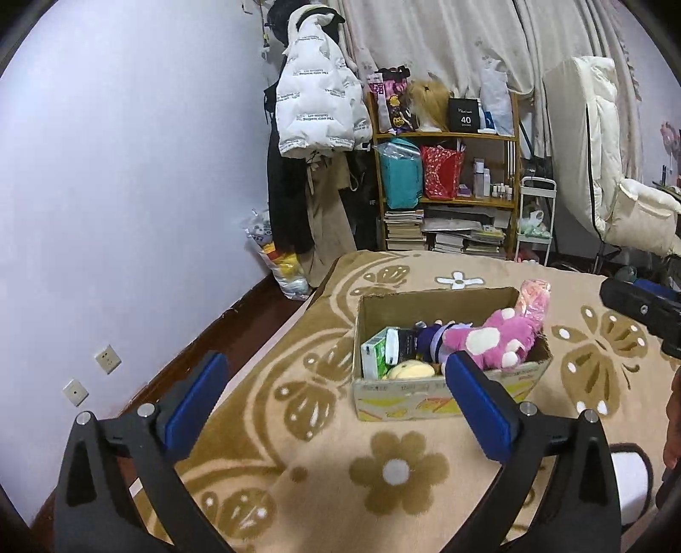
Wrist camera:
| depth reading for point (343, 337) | 477 mm. |
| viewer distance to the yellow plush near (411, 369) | 281 mm. |
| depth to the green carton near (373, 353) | 327 mm. |
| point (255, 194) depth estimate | 1272 mm. |
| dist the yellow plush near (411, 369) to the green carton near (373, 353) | 61 mm. |
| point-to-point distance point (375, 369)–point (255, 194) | 1193 mm. |
